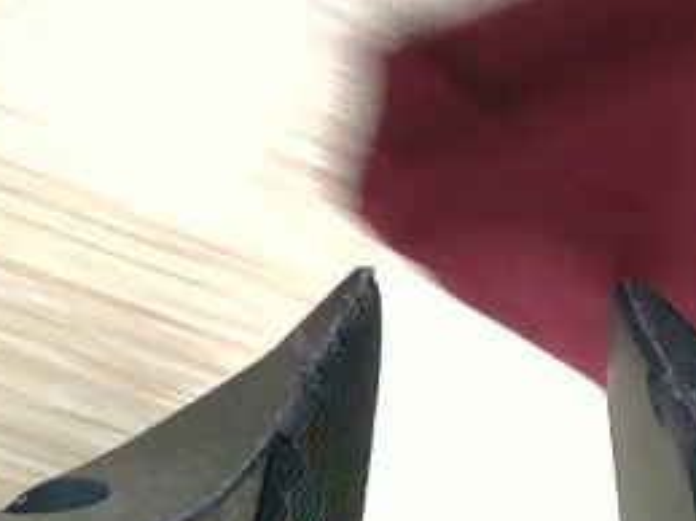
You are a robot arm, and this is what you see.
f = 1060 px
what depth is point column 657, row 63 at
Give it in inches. 6.4 in
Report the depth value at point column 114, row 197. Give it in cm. 20.8 cm
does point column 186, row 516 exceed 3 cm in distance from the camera Yes
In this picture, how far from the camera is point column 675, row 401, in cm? 9.7 cm
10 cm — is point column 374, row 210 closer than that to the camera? No
